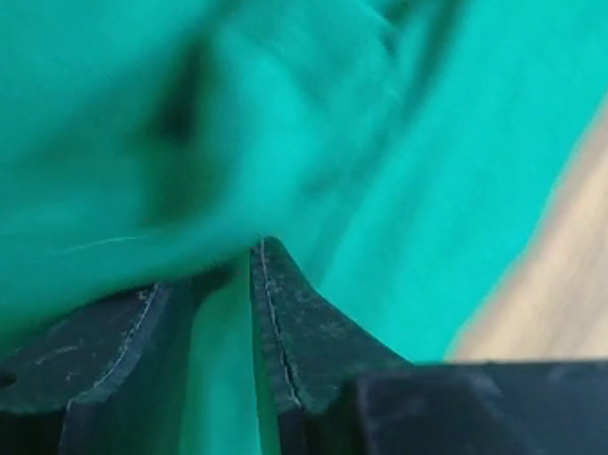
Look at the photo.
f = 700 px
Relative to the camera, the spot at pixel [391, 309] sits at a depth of 19 cm.
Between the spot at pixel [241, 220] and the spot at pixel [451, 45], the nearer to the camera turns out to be the spot at pixel [241, 220].
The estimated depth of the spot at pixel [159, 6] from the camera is 14 cm.
